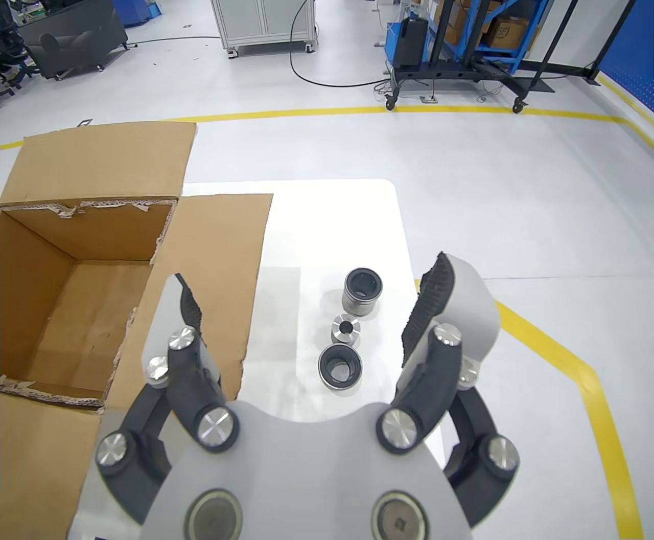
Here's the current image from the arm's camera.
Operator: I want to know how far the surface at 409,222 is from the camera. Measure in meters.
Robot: 1.23
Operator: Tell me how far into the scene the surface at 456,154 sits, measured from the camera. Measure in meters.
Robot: 1.48
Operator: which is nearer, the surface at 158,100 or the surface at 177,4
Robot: surface at 158,100
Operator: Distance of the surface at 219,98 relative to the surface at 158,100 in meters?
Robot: 0.59
